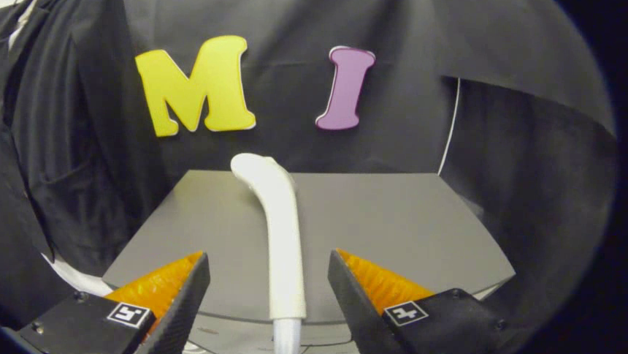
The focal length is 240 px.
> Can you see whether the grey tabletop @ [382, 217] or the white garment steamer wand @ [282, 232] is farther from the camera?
The grey tabletop.
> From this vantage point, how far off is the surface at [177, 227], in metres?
About 0.282m.
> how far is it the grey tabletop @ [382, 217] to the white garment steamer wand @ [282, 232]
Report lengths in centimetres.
About 15.9cm.
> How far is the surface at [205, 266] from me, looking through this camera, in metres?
About 0.127m.
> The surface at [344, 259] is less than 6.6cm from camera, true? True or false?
False.
